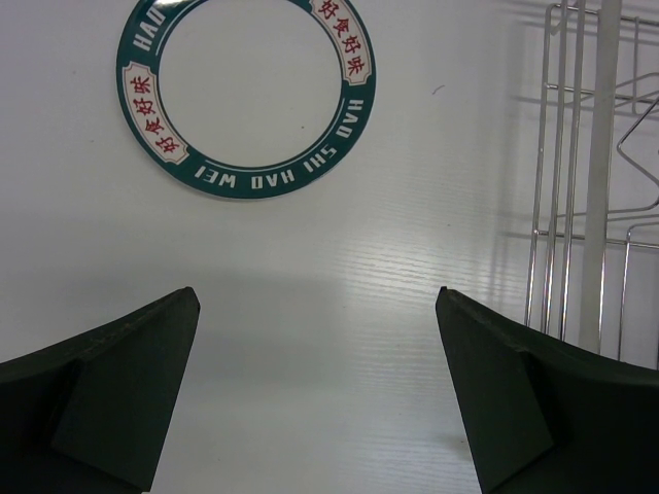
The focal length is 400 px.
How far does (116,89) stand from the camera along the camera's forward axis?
11.35 inches

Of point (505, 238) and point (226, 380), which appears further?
point (505, 238)

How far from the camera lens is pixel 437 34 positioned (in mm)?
312

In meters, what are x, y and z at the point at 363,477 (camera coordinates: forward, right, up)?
(0.289, 0.022, -0.166)

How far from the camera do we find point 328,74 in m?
0.303

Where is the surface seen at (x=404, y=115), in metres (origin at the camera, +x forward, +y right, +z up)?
(0.306, 0.054, 0.100)

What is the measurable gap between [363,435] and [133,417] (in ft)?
0.735

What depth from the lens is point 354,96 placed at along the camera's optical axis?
0.303 m

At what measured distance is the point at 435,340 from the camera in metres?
0.299

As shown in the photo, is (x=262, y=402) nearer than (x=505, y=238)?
Yes

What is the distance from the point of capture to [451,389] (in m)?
0.298

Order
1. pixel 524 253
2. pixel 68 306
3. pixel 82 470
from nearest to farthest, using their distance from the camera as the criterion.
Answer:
pixel 82 470 < pixel 68 306 < pixel 524 253

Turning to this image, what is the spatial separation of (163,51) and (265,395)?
26.0cm

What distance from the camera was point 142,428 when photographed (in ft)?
0.346

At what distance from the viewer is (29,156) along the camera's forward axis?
282 millimetres

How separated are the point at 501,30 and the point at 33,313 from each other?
40.7 centimetres

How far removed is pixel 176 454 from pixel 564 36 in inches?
17.10

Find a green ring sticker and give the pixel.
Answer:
(244, 93)
